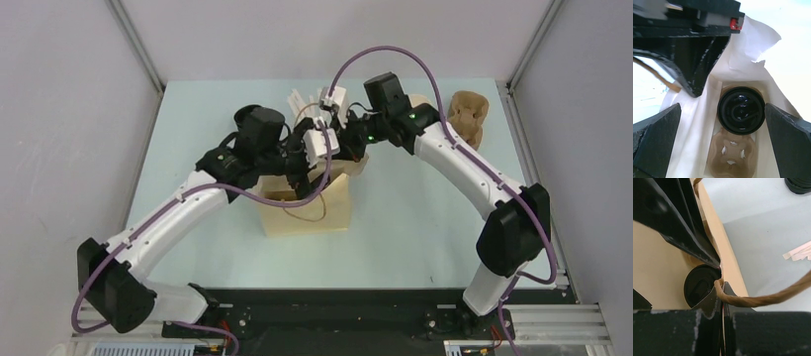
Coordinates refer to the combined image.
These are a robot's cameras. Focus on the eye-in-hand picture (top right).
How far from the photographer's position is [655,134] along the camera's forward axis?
9.7cm

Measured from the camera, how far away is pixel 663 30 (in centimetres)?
7.2

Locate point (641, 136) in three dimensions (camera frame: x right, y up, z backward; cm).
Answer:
(-4.5, -2.6, -8.0)

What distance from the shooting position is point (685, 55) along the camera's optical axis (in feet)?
0.361

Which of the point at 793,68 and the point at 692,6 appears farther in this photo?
the point at 793,68

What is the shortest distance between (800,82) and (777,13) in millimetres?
198

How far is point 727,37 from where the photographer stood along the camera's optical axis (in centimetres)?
12.8

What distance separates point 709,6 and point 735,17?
30mm

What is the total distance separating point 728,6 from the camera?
0.092 metres

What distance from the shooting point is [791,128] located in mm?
90

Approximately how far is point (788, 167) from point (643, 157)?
0.092 metres

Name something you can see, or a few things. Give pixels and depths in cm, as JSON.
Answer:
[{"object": "pulp carrier", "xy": [732, 159], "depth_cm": 33.6}, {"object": "takeout coffee", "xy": [741, 110], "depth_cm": 25.6}]

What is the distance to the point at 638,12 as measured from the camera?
60mm

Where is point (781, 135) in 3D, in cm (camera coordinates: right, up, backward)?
(4.4, -3.5, -10.7)

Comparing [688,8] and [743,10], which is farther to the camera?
[743,10]

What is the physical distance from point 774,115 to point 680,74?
0.279ft

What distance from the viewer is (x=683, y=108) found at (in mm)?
161

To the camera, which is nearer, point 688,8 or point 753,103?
point 688,8
